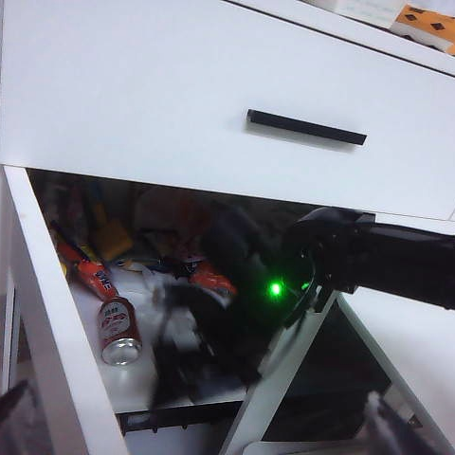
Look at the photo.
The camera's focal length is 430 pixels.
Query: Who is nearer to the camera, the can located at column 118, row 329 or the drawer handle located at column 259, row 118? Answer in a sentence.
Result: The can located at column 118, row 329 and the drawer handle located at column 259, row 118 differ in depth, and the closer of them is the drawer handle.
